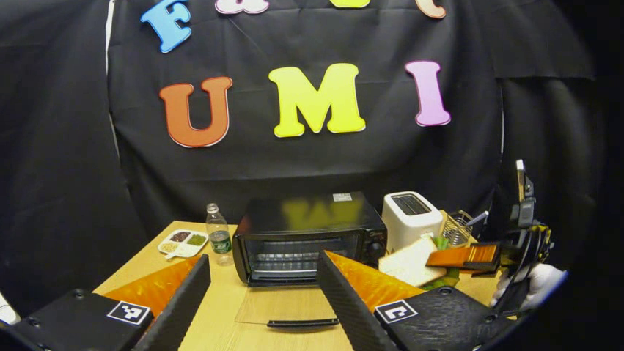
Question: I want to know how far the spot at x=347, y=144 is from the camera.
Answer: 33.7 in

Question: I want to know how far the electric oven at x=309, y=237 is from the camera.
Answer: 18.2 in

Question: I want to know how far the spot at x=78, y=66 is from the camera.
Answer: 17.8 in

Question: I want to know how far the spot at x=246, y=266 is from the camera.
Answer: 19.4 in

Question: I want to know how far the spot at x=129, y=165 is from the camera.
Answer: 30.9 in

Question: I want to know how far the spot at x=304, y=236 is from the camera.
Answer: 18.2 in

